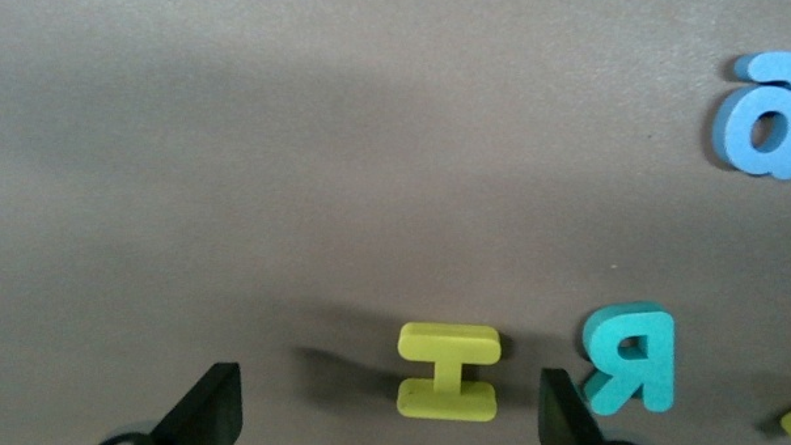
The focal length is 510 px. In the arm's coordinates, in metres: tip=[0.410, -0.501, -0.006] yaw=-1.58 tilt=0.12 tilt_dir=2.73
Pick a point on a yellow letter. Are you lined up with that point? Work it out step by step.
Yellow letter: pixel (448, 372)
Going straight down, the gripper lands at: (391, 391)
Gap right in the image ≈ 0.019 m
Gap up in the image ≈ 0.008 m
Image right, in the arm's axes = (cos(yaw), sin(yaw)) = (cos(-1.58), sin(-1.58)) = (-0.009, -1.000)
Image up, in the arm's axes = (-sin(yaw), cos(yaw)) = (1.000, -0.009)
Move = gap right * image right + gap up * image up = 0.019 * (-0.009, -1.000) + 0.008 * (1.000, -0.009) = (0.008, -0.019) m
Goal = tip + move = (0.410, -0.501) + (0.008, -0.019) = (0.418, -0.520) m
Distance to move = sqrt(0.008^2 + (-0.019)^2) = 0.021 m
Lined up (within 0.02 m)? 0.021 >= 0.02, so no
